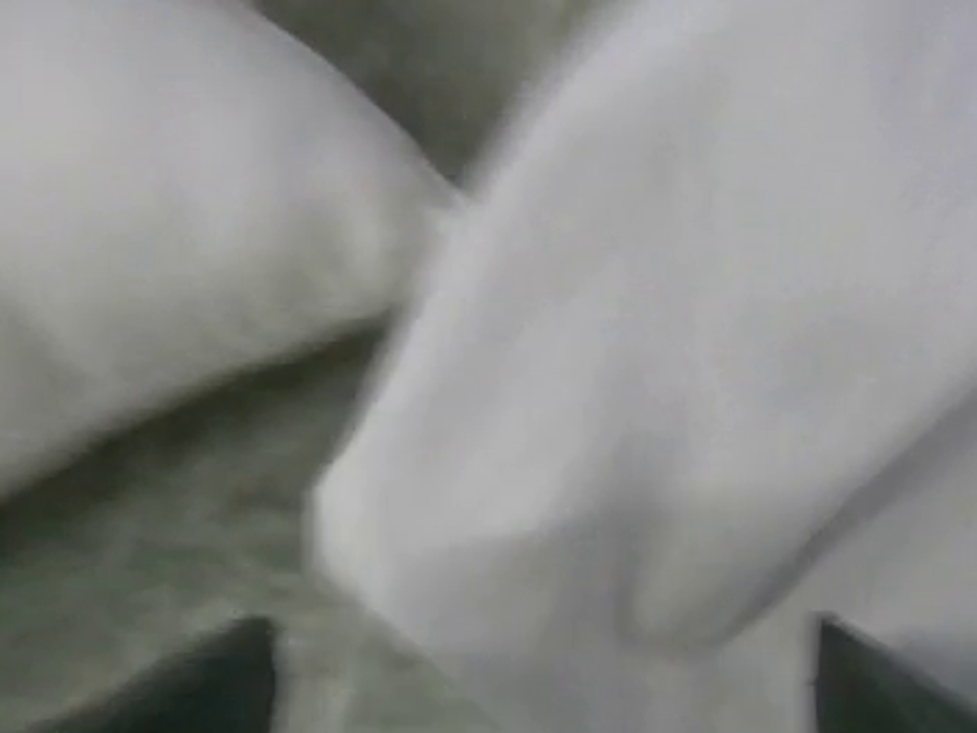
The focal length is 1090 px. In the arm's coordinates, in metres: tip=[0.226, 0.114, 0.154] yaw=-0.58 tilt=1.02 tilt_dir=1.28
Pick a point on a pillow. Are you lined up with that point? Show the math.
Pillow: pixel (9, 184)
Where the gripper would land if it went straight down: (803, 625)
Gap right in the image ~ -0.146 m
Gap up in the image ~ 0.099 m
Image right, in the arm's axes = (cos(yaw), sin(yaw)) = (cos(-0.58), sin(-0.58)) = (0.836, -0.548)
Image up, in the arm's axes = (-sin(yaw), cos(yaw)) = (0.548, 0.836)
Move = gap right * image right + gap up * image up = -0.146 * (0.836, -0.548) + 0.099 * (0.548, 0.836) = (-0.068, 0.163) m
Goal = tip + move = (0.226, 0.114) + (-0.068, 0.163) = (0.158, 0.277) m
Length of the move = sqrt((-0.068)**2 + 0.163**2) = 0.177 m
Lined up (within 0.02 m)? 0.177 >= 0.02, so no
